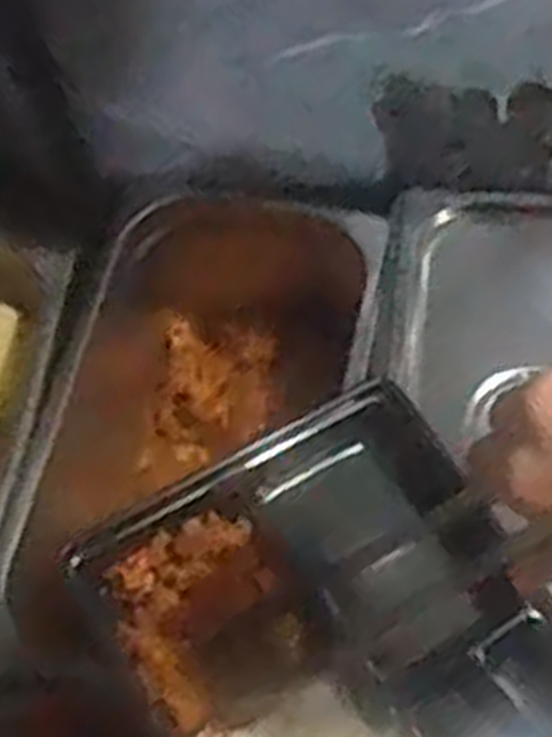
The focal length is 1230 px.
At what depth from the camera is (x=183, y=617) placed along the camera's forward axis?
0.551 m

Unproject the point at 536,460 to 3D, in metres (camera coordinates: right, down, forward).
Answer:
(0.075, 0.026, 0.351)

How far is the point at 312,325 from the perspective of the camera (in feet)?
2.749

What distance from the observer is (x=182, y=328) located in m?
0.862

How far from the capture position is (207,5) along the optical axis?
0.661m

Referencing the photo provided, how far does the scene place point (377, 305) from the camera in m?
0.742

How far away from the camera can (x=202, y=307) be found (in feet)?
2.750

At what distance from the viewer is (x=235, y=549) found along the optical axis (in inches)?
22.15

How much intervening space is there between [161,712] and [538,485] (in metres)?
0.245

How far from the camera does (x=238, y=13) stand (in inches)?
26.09

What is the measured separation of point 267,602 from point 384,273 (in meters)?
0.262

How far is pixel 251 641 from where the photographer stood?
1.773 feet

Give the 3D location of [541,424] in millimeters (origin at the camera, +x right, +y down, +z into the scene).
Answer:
(76, 16, 347)

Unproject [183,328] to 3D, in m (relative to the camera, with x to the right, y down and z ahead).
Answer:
(-0.063, -0.027, 0.862)
